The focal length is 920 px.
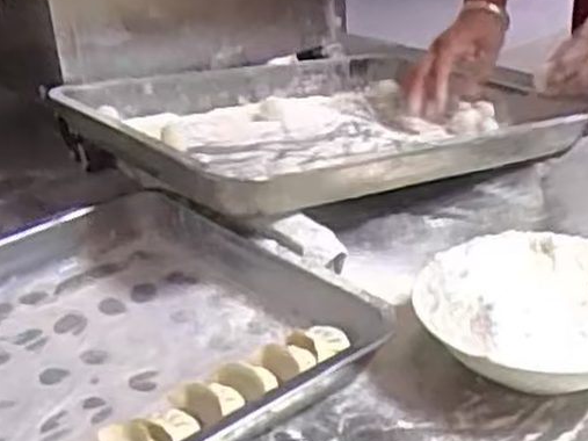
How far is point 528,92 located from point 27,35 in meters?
0.642

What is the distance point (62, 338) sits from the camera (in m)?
0.731

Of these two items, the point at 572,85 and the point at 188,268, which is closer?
the point at 188,268

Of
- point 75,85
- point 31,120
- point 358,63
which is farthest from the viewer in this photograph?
point 31,120

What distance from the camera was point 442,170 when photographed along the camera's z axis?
840mm

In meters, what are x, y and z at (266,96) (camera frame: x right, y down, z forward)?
(-0.034, -0.148, 1.108)

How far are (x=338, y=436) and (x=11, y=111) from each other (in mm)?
972

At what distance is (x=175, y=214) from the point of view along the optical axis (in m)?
0.854

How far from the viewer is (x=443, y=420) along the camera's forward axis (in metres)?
0.599

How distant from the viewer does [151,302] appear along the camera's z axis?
2.519 ft

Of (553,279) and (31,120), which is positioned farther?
(31,120)

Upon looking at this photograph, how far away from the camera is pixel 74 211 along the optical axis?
83.2 centimetres

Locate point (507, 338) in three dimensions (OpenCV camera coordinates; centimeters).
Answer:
(13.3, 7.3, 57.7)

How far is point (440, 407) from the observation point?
610mm

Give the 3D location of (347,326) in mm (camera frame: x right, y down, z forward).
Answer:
(38, 77, 665)

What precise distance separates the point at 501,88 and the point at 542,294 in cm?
46.4

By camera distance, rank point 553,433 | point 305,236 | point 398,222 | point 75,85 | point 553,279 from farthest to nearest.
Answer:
point 75,85 > point 398,222 > point 305,236 > point 553,279 > point 553,433

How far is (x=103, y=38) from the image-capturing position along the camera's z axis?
1006 millimetres

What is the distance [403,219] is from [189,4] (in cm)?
72.9

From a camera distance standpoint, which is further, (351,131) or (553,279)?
(351,131)

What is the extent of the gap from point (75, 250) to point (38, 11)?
0.461 m

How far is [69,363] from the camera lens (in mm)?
698

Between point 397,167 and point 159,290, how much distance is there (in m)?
0.231
